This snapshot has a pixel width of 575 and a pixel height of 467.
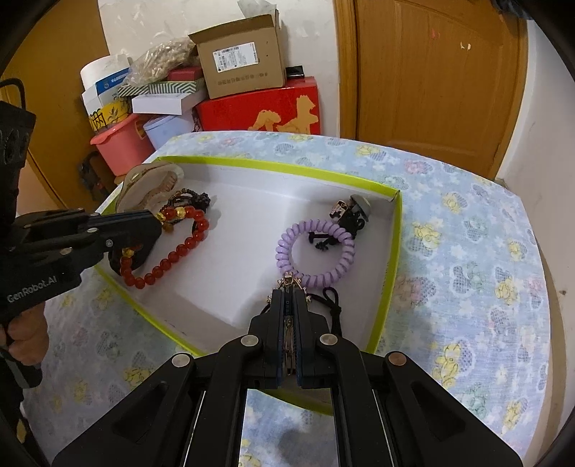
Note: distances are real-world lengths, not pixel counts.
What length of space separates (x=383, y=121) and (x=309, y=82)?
0.335 metres

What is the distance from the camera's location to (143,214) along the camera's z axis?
12.8 cm

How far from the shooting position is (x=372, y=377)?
0.202 feet

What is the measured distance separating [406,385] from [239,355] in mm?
56

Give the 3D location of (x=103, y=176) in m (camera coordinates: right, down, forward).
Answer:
(-0.734, -0.259, 0.627)

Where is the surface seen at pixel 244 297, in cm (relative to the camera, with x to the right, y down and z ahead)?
(-2.9, 3.8, 14.4)

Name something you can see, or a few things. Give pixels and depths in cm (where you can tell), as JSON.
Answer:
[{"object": "white tray", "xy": [288, 170], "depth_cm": 18.0}, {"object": "purple coil hair tie", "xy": [314, 248]}, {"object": "black cord", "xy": [332, 305]}, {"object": "bench", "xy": [467, 251], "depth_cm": 14.1}, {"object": "red bead bracelet", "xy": [169, 251]}]

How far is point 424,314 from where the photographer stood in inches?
4.74

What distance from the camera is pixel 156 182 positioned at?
0.205 meters

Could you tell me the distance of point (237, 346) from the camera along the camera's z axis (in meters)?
0.072

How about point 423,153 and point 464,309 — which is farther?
point 423,153

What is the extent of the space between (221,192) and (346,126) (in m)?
0.767

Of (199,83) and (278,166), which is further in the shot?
(199,83)

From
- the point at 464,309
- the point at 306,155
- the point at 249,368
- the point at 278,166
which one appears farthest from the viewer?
the point at 306,155

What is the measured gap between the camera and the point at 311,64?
0.599 m

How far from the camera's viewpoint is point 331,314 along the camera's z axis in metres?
0.126

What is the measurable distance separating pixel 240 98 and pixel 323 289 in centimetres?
66.8

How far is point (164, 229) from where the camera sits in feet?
0.624
